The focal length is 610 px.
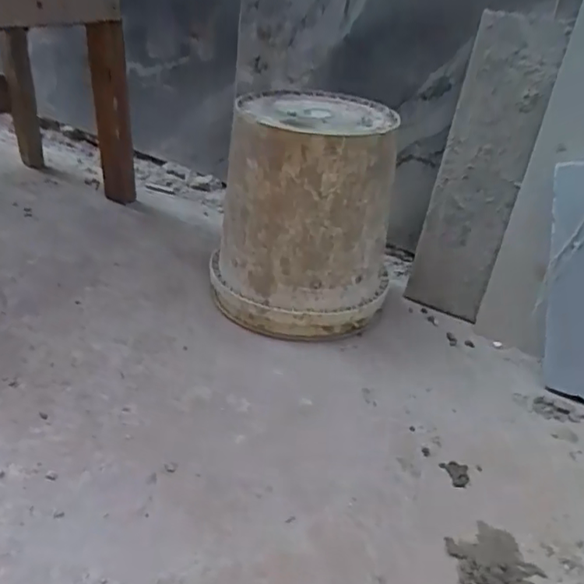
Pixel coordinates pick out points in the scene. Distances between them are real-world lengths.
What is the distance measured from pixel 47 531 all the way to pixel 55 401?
0.212 metres

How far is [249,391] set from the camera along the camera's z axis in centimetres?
87.4

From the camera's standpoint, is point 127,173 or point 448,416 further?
point 127,173

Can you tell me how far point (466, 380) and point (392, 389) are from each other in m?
0.119

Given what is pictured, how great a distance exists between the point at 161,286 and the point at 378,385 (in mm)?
446

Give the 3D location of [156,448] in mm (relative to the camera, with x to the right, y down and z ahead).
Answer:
(-171, 197, 764)

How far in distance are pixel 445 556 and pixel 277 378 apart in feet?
1.118

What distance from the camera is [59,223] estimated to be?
130.3cm

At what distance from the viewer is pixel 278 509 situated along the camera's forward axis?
699mm

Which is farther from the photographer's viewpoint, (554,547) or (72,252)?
(72,252)

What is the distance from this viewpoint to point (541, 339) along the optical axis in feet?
3.138

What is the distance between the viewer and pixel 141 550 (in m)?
0.636

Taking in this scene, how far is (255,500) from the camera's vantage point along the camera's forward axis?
2.317 feet

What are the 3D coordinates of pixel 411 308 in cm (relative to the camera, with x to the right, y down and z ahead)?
(22.1, 3.1, 112.1)

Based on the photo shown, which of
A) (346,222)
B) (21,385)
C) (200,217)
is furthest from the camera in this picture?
(200,217)

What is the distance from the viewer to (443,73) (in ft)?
3.283

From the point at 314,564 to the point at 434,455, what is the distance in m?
0.231

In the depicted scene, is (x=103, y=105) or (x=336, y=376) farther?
(x=103, y=105)

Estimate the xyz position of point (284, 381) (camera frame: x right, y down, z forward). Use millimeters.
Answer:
(-11, 132, 894)

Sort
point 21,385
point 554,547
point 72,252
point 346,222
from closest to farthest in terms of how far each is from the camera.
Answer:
point 554,547, point 21,385, point 346,222, point 72,252

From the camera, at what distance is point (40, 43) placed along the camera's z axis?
5.460ft

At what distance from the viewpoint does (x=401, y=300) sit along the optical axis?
1.150 m

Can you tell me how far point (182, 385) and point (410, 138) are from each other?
607mm
